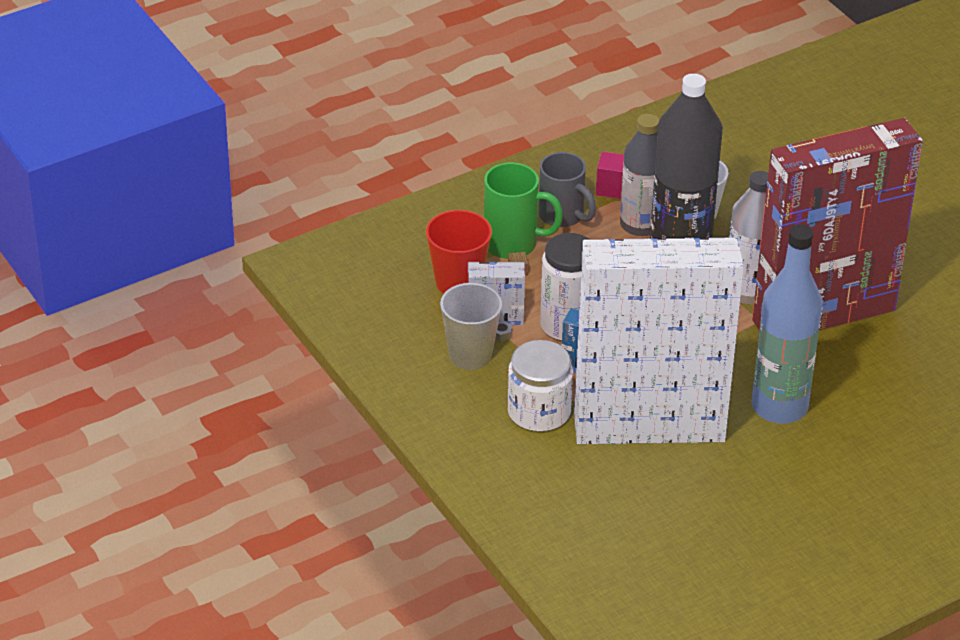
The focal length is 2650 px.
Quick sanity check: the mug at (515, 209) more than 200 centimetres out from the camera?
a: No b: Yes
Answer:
b
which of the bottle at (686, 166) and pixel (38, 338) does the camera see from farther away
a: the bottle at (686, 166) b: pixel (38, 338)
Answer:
b
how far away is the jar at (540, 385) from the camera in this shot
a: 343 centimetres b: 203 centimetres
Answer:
a
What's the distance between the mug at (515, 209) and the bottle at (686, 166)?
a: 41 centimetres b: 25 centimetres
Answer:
b
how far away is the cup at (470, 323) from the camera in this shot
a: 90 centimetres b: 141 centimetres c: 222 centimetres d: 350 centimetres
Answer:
d
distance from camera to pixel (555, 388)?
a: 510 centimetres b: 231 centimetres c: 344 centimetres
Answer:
c
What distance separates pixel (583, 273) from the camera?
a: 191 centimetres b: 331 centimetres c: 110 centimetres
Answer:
b
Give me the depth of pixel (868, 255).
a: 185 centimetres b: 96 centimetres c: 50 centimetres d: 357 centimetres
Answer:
d
